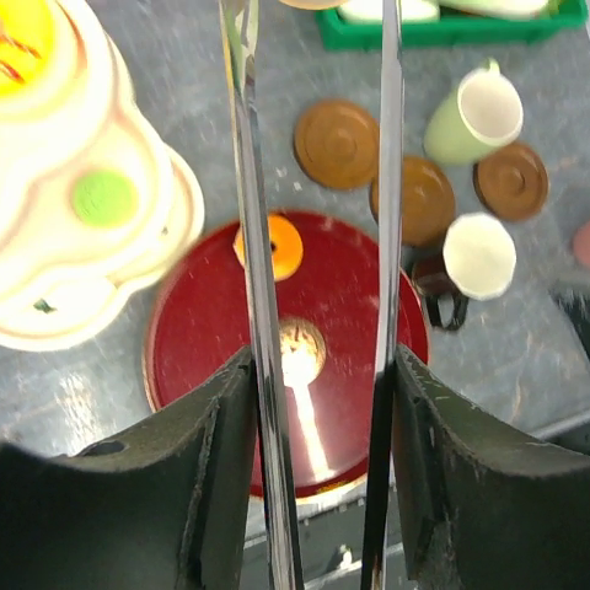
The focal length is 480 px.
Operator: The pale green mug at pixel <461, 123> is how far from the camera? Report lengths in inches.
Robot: 20.0 in
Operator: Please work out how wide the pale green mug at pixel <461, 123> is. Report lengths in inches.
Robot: 3.1 in
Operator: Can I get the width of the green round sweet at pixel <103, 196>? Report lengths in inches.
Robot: 1.8 in
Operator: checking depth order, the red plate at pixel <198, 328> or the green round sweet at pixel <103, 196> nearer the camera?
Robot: the green round sweet
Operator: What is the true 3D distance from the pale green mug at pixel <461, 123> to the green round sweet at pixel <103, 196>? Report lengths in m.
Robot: 0.360 m
